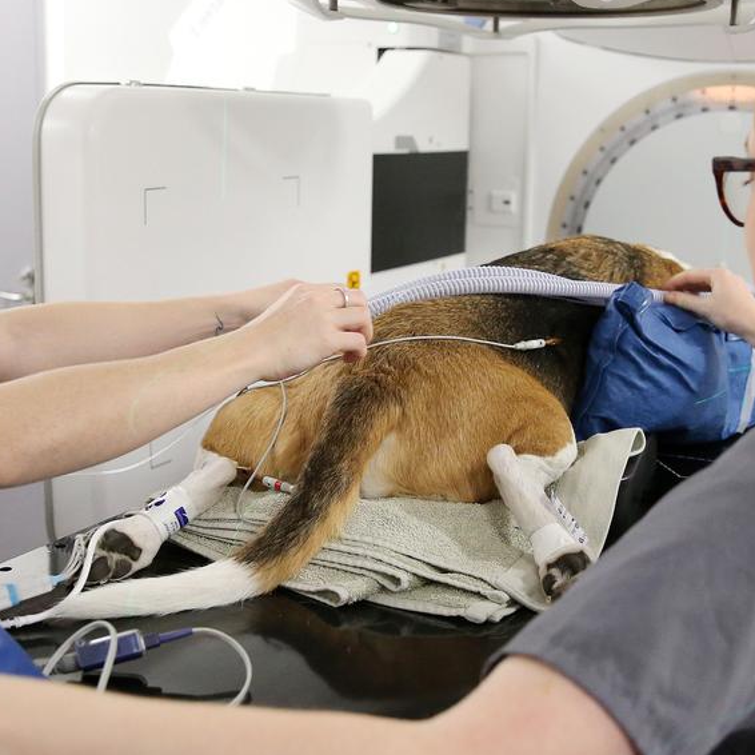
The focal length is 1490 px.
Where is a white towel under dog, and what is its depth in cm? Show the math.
Pixel: (431, 542)
Endpoints: (175, 542), (612, 518)
Span in the image = sqrt((612 - 175)**2 + (542 - 518)**2) = 438 px
True span ~ 43.6 cm
Distance = focal length * true span / span in the image = 1490 * 43.6 / 438 = 148.3 cm
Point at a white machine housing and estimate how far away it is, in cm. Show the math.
Pixel: (191, 222)
Endpoints: (47, 502), (272, 92)
Span in the image = sqrt((272 - 47)**2 + (502 - 92)**2) = 468 px
True span ~ 55.9 cm
Distance = focal length * true span / span in the image = 1490 * 55.9 / 468 = 178.0 cm
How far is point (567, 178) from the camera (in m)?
2.601
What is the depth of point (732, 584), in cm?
91.6
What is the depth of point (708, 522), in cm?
93.4
